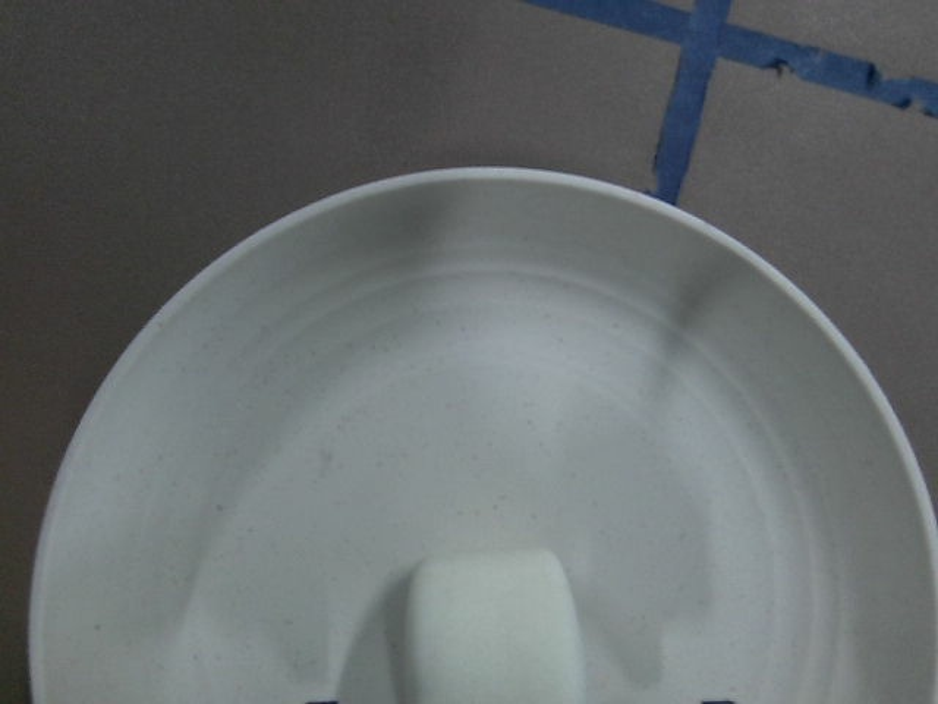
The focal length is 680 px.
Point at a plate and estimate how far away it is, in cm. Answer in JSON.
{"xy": [444, 363], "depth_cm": 18.3}
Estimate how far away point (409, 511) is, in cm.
18.0
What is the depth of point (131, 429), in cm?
16.1
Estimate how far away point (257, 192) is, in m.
0.187
